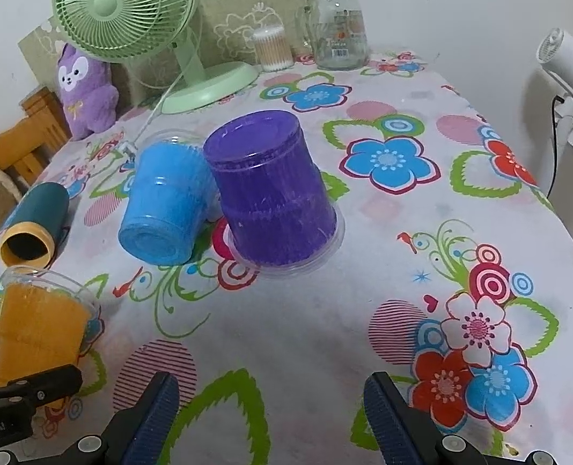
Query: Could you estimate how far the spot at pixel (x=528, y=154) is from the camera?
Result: 0.657 meters
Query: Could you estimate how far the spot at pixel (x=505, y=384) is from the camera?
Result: 0.123 meters
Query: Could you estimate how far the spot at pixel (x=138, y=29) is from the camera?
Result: 0.345 meters
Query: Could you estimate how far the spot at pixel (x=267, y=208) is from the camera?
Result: 0.172 meters
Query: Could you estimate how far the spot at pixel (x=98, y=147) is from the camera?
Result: 0.491 meters
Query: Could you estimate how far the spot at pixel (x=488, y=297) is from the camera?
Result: 0.159 meters
